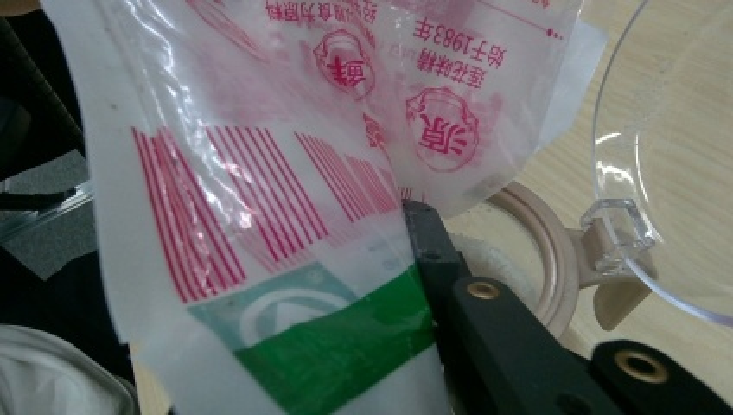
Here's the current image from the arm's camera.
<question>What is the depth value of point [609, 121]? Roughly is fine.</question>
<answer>About 0.11 m from the camera.</answer>
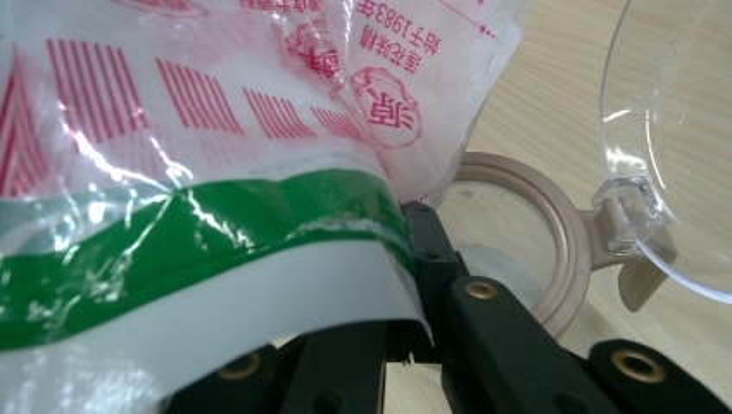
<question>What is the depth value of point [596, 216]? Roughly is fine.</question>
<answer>About 0.12 m from the camera.</answer>
